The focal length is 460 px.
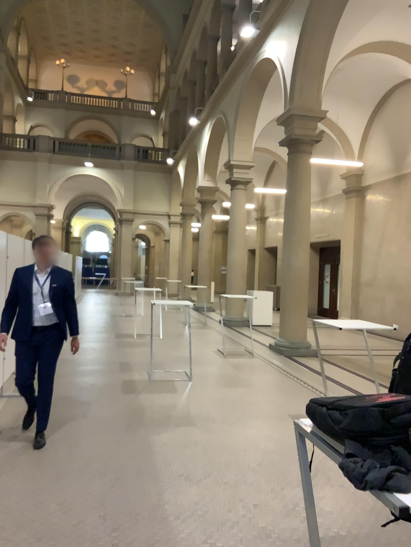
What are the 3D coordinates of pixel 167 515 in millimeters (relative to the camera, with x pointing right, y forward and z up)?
(-241, 2936, -1583)

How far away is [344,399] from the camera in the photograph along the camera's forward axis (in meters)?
1.35

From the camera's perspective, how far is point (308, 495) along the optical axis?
208cm

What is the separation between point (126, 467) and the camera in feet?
11.7

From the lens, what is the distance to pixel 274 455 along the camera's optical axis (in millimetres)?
3896

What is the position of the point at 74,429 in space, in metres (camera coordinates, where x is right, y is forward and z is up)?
(-1.22, 4.32, -1.52)

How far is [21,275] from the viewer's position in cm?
410

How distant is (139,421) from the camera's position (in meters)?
4.61

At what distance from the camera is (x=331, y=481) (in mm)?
3541

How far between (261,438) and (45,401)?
6.53ft

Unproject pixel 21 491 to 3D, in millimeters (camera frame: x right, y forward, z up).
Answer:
(-1267, 3178, -1551)

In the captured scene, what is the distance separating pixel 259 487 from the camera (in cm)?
333

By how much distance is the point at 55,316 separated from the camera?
4051 mm

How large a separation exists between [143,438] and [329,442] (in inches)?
127
